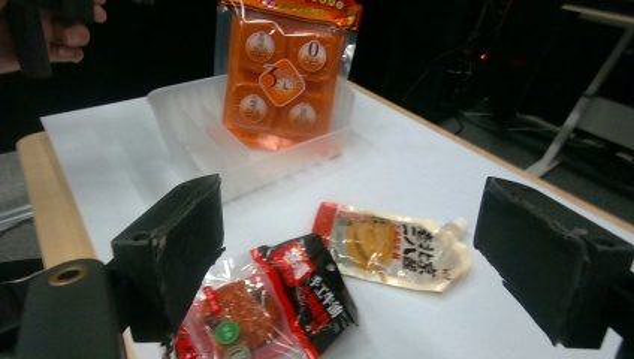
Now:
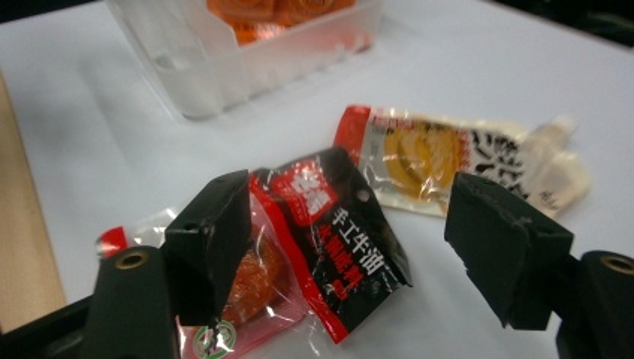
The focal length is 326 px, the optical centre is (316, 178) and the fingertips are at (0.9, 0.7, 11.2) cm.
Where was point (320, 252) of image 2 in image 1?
[302, 304]
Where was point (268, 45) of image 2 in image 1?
[269, 158]
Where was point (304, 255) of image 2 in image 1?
[292, 306]
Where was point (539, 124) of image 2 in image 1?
[445, 222]
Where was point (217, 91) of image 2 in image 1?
[230, 186]
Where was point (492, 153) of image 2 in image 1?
[415, 241]
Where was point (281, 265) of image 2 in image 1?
[278, 312]
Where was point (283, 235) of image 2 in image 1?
[279, 293]
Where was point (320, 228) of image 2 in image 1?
[302, 288]
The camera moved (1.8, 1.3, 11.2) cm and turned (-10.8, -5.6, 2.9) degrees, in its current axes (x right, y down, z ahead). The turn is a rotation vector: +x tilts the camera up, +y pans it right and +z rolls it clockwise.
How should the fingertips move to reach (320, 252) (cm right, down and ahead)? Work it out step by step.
Match in image 1: (302, 304)
Lens distortion: small, but the parallax is too slight for a reliable depth
Estimated depth ≈ 17.5 cm
Right of the camera = (x - centre x) × depth / focal length = (320 - 316) × 17.5 / 326 = 0.2 cm
Down from the camera = (y - centre y) × depth / focal length = (252 - 178) × 17.5 / 326 = 4.0 cm
Offset = (right, down, depth) - fingertips = (0.2, 4.0, 17.5) - (0.9, 0.7, 11.2) = (-0.7, 3.3, 6.3) cm
Is that point where the fingertips would close? no
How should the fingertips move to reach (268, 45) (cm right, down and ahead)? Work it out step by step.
Match in image 1: (269, 158)
Lens distortion: small
Without the rotation = (269, 158) rotated by (10.8, 5.6, -2.9) degrees = (298, 97)
Shift in y = 97 - 45 = 52 px
Pixels from centre = 97 - 178 = -81 px
Depth = (focal length × move down - pixels from centre × move ahead) / shift = (326 × 1.3 - (-81) × 11.2) / 52 = (423.8 - (-907.2)) / 52 = 1331 / 52 = 25.6 cm
Right of the camera = (x - centre x) × depth / focal length = (268 - 316) × 25.6 / 326 = -3.8 cm
Down from the camera = (y - centre y) × depth / focal length = (45 - 178) × 25.6 / 326 = -10.4 cm
Offset = (right, down, depth) - fingertips = (-3.8, -10.4, 25.6) - (0.9, 0.7, 11.2) = (-4.7, -11.1, 14.4) cm
Is that point where the fingertips would close? no
